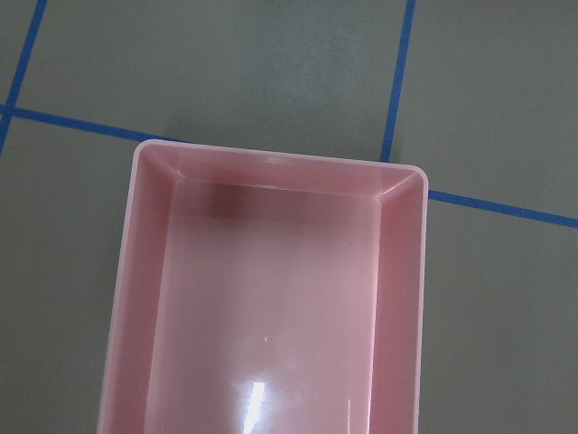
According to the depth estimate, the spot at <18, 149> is 17.2 in from the camera.
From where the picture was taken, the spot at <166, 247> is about 17.0 in away.
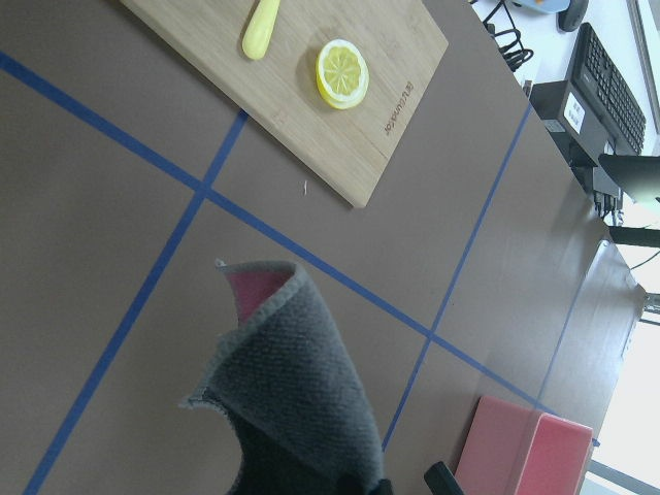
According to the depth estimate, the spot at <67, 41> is 13.4 in from the camera.
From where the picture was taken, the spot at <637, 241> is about 40.5 in away.
